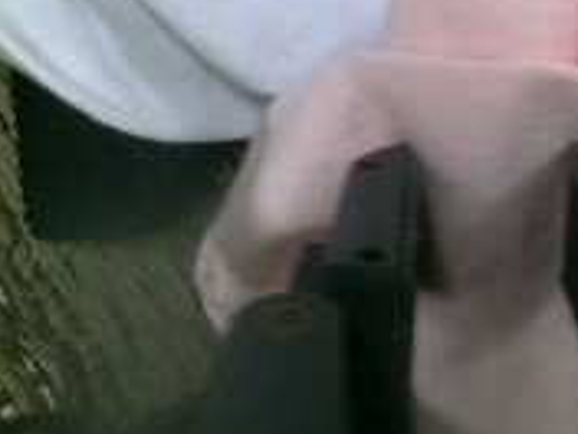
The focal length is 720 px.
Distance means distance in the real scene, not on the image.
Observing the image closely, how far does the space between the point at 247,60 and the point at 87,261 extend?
0.06 m

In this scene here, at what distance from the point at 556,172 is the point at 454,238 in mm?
16

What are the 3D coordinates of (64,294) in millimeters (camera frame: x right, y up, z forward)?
(-45, -16, 161)

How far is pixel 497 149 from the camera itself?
0.09 meters

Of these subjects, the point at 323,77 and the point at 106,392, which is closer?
the point at 323,77

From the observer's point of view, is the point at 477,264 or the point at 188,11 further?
the point at 188,11

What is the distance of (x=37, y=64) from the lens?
0.13 metres

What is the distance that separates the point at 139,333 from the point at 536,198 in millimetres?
95

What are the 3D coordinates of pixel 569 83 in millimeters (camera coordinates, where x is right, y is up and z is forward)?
(35, 16, 83)

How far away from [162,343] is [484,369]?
0.08 meters

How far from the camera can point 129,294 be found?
0.16 metres

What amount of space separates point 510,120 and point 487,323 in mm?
28

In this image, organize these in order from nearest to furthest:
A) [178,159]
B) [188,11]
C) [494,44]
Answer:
[494,44], [188,11], [178,159]

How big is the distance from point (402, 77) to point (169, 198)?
71mm

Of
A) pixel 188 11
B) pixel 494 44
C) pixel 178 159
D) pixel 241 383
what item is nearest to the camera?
pixel 241 383

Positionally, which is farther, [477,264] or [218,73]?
[218,73]

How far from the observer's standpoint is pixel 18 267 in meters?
0.16

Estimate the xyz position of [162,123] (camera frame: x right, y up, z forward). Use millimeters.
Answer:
(-21, 16, 129)

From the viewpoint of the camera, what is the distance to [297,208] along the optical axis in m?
0.10

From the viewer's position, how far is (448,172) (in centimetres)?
9.1

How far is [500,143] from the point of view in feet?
0.29

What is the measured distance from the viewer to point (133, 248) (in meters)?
0.16

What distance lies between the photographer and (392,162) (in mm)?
90
